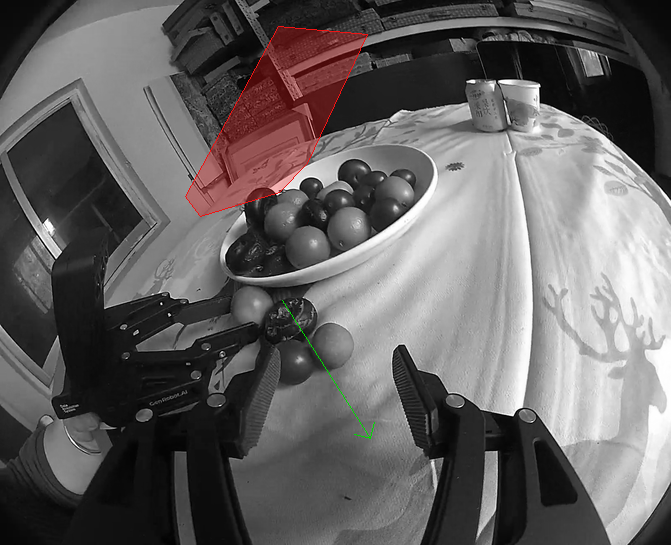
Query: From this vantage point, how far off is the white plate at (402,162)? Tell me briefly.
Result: 0.278 metres or so.
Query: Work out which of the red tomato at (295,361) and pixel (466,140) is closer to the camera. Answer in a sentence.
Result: I'd say the red tomato at (295,361).
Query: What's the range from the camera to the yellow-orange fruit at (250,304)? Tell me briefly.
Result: 0.198 metres.
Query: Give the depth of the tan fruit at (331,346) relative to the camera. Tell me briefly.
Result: Estimated at 0.150 metres.
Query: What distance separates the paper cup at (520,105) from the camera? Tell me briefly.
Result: Around 0.245 metres.
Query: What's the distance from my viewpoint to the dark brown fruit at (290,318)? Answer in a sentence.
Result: I'd estimate 0.178 metres.
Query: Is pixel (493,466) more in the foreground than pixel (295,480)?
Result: Yep
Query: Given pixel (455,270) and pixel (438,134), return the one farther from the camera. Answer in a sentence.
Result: It would be pixel (438,134).
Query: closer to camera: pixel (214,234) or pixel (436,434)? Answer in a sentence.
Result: Pixel (436,434) is the nearer one.
